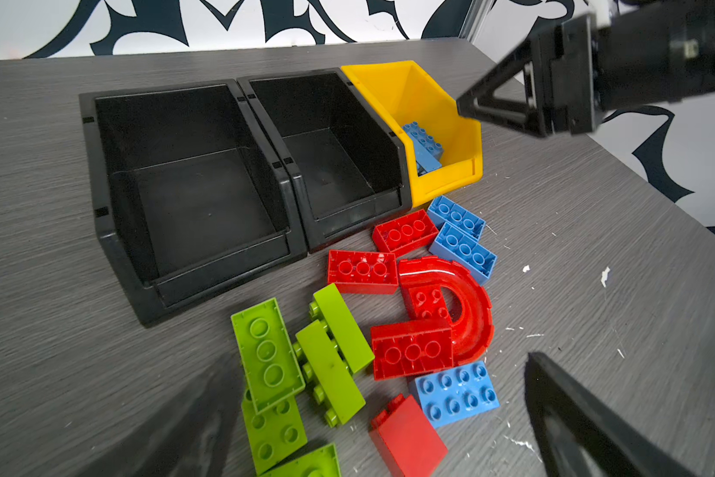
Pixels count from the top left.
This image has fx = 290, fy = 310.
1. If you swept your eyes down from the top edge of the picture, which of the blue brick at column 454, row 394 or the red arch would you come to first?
the red arch
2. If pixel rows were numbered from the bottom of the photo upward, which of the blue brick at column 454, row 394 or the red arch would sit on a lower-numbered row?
the blue brick
